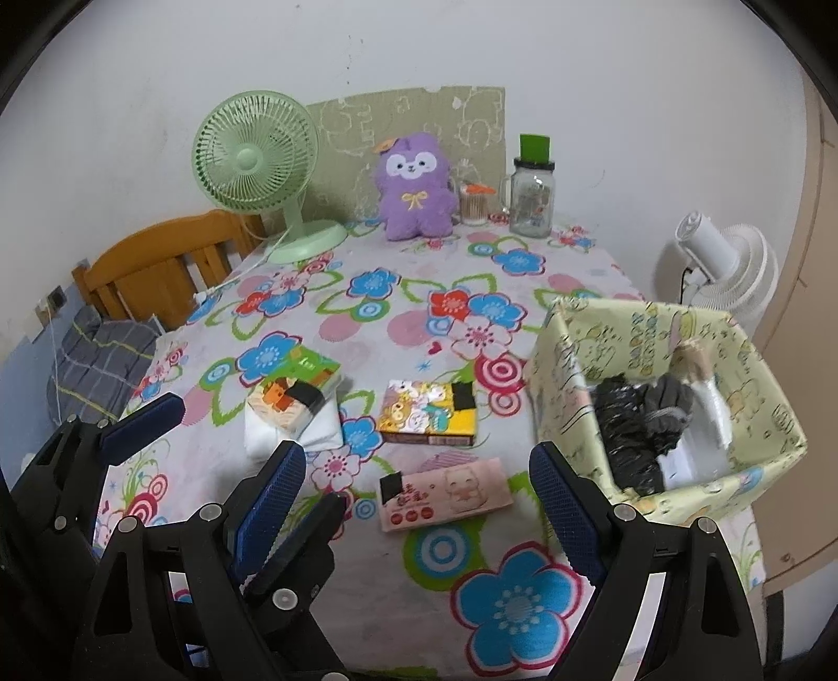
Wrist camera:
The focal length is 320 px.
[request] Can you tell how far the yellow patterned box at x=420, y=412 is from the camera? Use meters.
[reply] Depth: 0.245 m.
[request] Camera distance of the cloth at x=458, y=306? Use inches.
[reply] Estimated at 15.1 in.
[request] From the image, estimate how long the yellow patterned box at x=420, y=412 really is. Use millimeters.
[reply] It's 73 mm long.
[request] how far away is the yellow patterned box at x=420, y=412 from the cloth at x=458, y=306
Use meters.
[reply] That's roughly 0.180 m.
